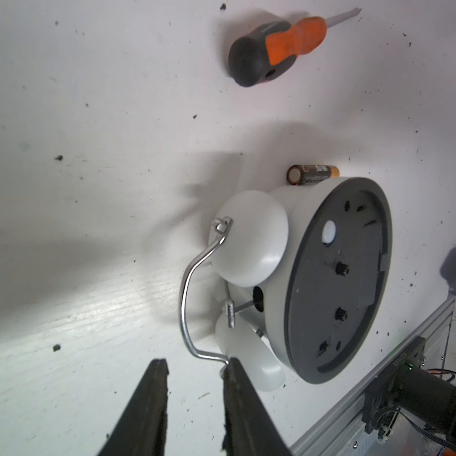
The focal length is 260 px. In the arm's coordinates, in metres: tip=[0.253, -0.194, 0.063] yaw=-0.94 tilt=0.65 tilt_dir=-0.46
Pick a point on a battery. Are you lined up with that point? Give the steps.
Battery: at (301, 173)
Spot straight below the gripper: (140, 308)
Offset right in the picture: about 0.119 m
Offset up in the picture: about 0.067 m
Picture right, in the arm's axes = (cos(yaw), sin(yaw)) = (cos(-0.94), sin(-0.94)) = (0.590, -0.808)
Picture up, in the arm's axes = (-sin(yaw), cos(yaw)) = (0.808, 0.590)
Move = offset right * picture right + offset up * picture up = 0.119 * (0.590, -0.808) + 0.067 * (0.808, 0.590) = (0.124, -0.057) m
Target = tip + move = (0.253, -0.194) + (0.124, -0.057) = (0.377, -0.251) m
Distance to move = sqrt(0.124^2 + (-0.057)^2) = 0.136 m
Lined up (within 0.02 m)? 0.136 >= 0.02, so no
